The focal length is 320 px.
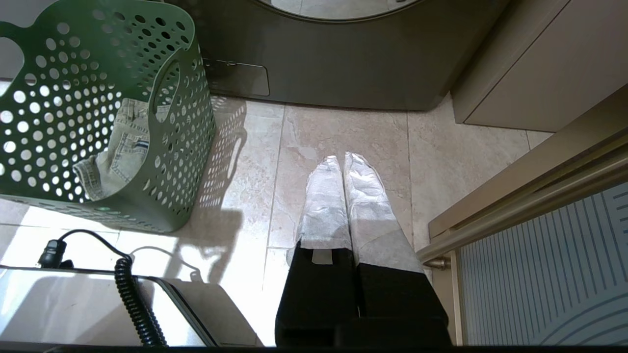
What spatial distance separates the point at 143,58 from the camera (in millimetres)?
671

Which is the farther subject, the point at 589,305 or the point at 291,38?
the point at 291,38

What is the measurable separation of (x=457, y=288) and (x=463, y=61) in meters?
0.465

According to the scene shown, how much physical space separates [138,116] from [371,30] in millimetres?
553

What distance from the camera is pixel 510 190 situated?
444mm

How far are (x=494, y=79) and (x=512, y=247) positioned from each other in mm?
408

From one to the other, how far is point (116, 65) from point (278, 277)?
57.2 centimetres

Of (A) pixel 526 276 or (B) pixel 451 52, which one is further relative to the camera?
(B) pixel 451 52

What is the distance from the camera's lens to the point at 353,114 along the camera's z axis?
84.2 centimetres

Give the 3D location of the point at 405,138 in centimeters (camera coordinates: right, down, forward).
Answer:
(23.8, -9.7, 82.1)

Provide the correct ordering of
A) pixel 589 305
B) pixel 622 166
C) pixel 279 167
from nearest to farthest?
pixel 622 166 < pixel 589 305 < pixel 279 167

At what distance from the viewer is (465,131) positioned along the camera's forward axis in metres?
0.836

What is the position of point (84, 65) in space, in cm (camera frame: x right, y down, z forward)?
(-45.5, -21.7, 62.2)

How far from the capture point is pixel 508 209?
0.345m

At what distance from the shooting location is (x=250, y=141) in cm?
79.7

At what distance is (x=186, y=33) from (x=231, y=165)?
0.994ft

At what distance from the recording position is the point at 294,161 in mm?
781

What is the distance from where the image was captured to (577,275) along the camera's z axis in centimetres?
33.2

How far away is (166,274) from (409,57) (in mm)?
682

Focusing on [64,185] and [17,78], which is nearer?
[17,78]

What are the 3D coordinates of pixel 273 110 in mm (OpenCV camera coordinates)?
(-108, -171, 835)

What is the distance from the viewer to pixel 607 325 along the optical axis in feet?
0.970

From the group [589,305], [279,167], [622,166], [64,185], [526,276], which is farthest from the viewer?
[279,167]
